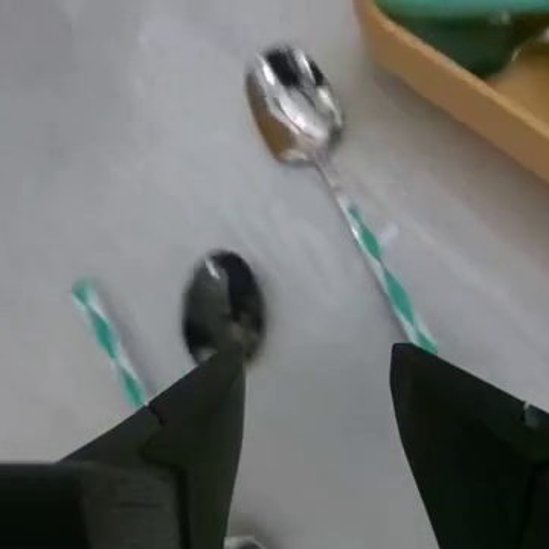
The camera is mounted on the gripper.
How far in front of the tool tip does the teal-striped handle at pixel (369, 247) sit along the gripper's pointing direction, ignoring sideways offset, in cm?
About 10.8 cm.
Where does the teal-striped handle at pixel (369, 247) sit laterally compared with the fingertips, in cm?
Right by 3.3 cm.
